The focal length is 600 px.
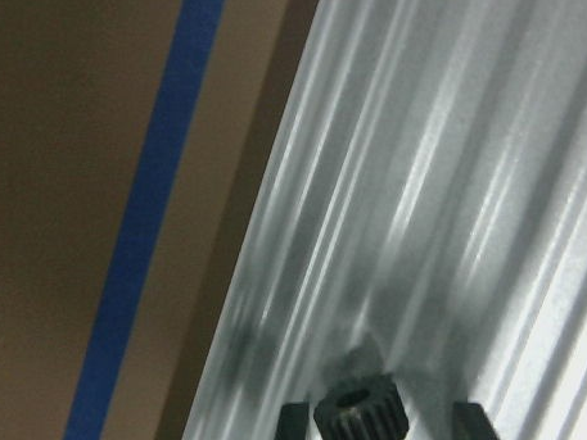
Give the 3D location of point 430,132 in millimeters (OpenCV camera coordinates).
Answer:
(34, -21, 145)

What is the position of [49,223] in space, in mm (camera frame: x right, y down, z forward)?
(-63, 1, 159)

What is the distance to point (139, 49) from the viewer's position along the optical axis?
0.492 ft

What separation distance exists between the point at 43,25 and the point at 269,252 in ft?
0.26

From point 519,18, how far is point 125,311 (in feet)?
0.40

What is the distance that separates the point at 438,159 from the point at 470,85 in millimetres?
19

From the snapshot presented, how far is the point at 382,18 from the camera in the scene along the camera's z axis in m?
0.14

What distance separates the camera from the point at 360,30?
0.464 ft

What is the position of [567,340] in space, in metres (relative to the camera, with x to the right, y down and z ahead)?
(0.070, 0.031, 0.149)

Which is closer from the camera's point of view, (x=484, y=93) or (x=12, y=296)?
(x=484, y=93)

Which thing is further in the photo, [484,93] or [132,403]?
[132,403]

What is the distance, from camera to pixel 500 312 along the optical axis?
0.490ft

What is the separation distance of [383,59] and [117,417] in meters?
0.12

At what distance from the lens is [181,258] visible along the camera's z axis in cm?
15.7

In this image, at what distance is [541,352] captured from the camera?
0.491 feet

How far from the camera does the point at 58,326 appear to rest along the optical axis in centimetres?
16.3

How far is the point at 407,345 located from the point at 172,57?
9.4 centimetres

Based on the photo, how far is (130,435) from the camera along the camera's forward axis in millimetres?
166

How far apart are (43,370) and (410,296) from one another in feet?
0.33

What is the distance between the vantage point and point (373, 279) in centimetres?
15.1
